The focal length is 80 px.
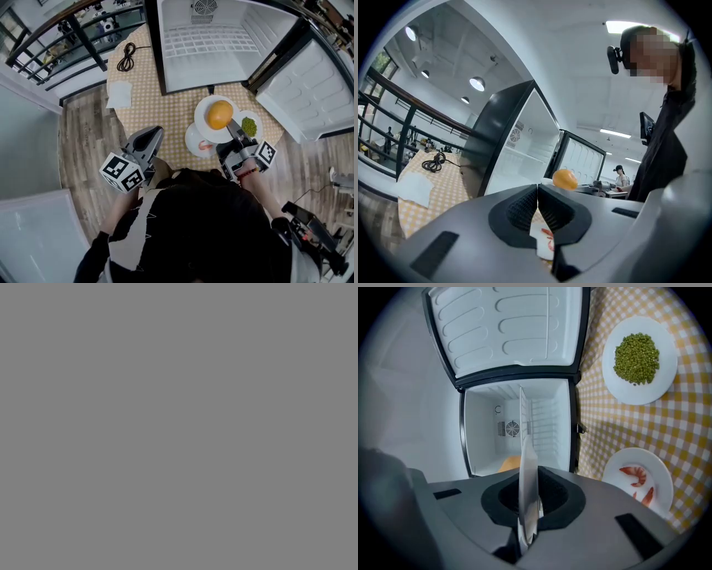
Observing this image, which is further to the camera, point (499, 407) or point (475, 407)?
point (499, 407)

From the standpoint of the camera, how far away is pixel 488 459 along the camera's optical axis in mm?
412

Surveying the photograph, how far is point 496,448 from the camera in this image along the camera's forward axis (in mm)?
501

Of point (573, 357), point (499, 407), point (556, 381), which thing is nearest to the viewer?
point (573, 357)

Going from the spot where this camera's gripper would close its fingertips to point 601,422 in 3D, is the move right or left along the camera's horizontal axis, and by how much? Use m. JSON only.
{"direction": "right", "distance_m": 0.177}

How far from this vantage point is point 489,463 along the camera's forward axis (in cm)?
39.0

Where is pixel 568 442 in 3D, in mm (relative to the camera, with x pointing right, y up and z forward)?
(121, -57, 295)

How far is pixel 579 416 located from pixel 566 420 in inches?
2.20

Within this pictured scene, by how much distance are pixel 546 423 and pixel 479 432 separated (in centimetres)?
36.8

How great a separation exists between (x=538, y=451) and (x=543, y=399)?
1.061ft

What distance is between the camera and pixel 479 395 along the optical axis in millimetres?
340

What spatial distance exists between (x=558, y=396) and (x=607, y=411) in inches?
9.80

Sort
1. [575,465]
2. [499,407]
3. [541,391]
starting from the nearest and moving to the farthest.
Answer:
[575,465] < [541,391] < [499,407]

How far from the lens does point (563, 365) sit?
0.178m

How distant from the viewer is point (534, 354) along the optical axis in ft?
0.617

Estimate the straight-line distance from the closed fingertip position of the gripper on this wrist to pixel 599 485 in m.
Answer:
0.082

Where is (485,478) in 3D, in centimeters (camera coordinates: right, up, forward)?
(-4.6, -4.7, 6.3)

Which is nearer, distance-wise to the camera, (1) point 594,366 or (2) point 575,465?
(1) point 594,366

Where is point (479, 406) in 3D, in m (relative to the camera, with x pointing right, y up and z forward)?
(-0.280, 0.102, 0.364)

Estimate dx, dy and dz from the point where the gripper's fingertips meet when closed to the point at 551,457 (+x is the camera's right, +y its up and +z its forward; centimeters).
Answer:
(9.4, -12.4, 34.4)

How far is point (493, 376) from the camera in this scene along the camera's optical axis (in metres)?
0.232

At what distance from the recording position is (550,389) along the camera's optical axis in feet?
1.125

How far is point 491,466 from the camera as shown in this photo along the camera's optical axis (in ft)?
1.190

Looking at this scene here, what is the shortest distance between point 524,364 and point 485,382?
177mm

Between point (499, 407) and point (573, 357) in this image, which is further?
point (499, 407)

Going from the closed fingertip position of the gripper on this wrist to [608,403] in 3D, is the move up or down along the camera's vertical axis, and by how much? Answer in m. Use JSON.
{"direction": "up", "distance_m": 0.106}

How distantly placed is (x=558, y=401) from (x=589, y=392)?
0.184 metres
